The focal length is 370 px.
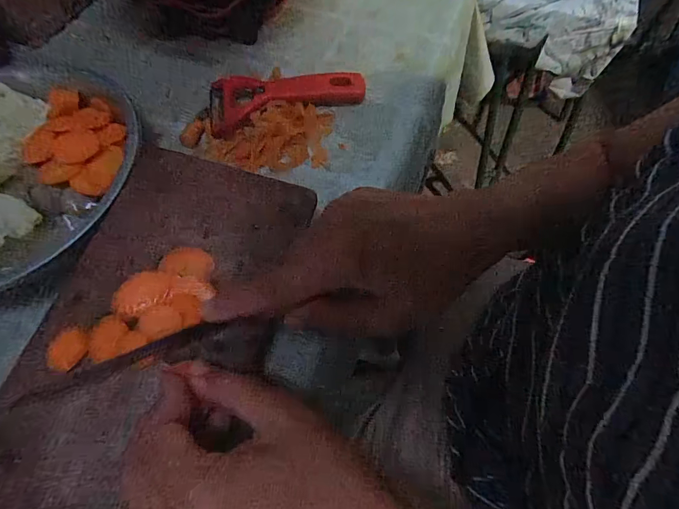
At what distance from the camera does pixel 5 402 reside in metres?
0.21

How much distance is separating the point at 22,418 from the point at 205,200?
0.537 ft

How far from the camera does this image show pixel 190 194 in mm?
261

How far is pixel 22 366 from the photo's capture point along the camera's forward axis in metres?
0.22

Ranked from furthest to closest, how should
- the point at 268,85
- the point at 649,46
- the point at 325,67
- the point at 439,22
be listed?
the point at 649,46 > the point at 439,22 > the point at 325,67 > the point at 268,85

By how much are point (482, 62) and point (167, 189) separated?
45.2cm

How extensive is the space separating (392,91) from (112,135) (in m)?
0.26

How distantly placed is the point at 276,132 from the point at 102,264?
0.17 meters

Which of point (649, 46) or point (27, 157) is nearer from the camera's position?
point (27, 157)

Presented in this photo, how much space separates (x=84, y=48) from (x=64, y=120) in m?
0.15

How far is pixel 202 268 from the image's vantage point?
0.24m

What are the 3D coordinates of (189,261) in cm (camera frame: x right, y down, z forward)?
(-9.8, 0.4, 23.9)

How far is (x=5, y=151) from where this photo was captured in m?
0.30

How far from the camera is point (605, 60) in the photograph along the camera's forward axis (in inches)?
18.05

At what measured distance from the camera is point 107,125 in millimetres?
314

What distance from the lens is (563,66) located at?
475 mm

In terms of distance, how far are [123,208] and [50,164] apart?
3.83 inches

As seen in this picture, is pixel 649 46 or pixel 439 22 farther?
pixel 649 46

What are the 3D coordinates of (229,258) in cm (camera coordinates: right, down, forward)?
(-7.3, 0.2, 24.1)

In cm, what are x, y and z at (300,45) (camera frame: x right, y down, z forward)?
(-4.1, -22.0, 38.0)

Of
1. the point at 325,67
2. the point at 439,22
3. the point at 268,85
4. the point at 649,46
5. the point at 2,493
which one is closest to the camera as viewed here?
the point at 2,493

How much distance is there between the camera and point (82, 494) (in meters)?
0.19
